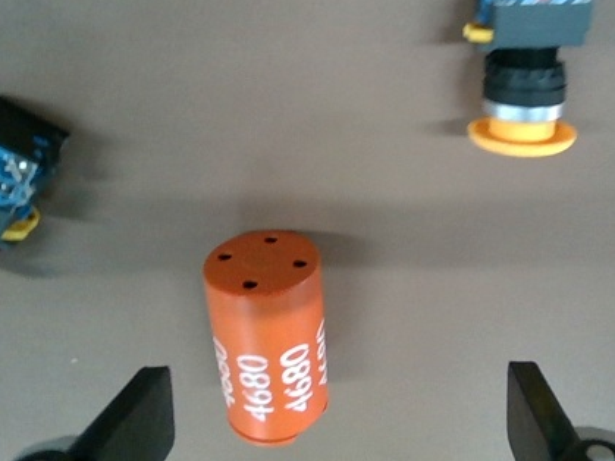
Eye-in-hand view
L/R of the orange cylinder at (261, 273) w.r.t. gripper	left
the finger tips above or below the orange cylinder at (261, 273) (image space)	below
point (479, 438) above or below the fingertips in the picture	below
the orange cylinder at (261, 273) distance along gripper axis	55 millimeters
